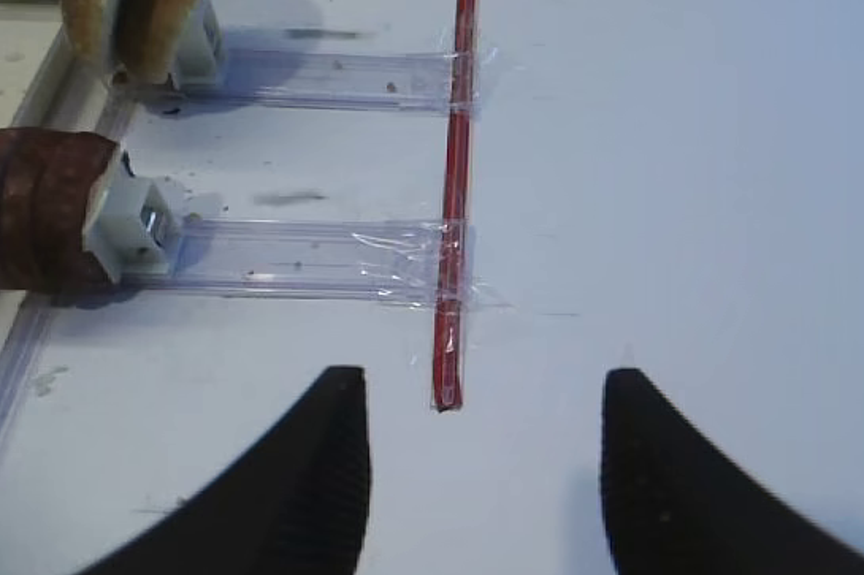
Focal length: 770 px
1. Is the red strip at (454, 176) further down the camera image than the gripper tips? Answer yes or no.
No.
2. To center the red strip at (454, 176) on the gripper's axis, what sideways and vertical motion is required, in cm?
Move the gripper 1.3 cm left and 4.4 cm down.
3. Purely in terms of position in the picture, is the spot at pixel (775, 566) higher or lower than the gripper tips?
The spot at pixel (775, 566) is lower in the picture.
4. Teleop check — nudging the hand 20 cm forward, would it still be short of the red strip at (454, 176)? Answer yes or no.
Yes.
